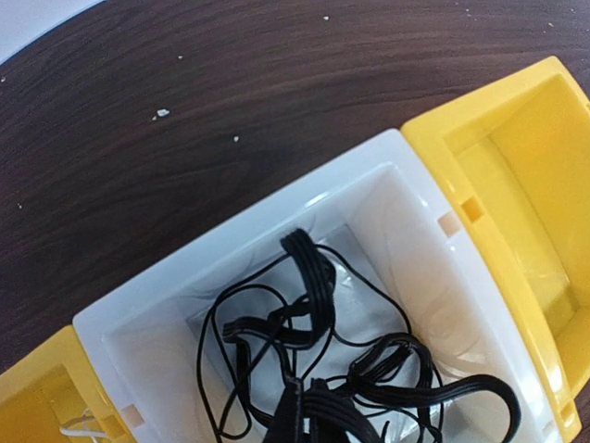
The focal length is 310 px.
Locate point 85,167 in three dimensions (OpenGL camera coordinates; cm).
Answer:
(-13.7, 3.6, -17.2)

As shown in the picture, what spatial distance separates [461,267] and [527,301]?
1.13 inches

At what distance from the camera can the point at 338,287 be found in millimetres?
154

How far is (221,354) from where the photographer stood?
14.6 cm

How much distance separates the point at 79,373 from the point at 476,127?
175 mm

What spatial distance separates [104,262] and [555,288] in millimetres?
288

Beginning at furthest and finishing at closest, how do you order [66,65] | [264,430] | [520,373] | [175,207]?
1. [66,65]
2. [175,207]
3. [264,430]
4. [520,373]

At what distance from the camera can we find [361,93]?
0.611 ft

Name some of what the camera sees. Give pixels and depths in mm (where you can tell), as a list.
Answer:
- white bin [240,231]: 85 mm
- tangled black cable [314,270]

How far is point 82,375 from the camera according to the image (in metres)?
0.073

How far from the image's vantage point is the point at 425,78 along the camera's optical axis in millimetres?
192

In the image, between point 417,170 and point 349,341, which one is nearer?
point 417,170

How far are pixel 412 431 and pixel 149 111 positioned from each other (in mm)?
251

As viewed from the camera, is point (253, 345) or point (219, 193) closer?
point (253, 345)

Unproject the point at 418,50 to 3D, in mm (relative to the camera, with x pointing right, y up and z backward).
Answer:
(91, 129, -198)

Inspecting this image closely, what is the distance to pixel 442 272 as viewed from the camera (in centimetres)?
9.2

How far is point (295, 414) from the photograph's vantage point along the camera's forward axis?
0.224ft

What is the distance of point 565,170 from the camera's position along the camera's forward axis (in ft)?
0.429
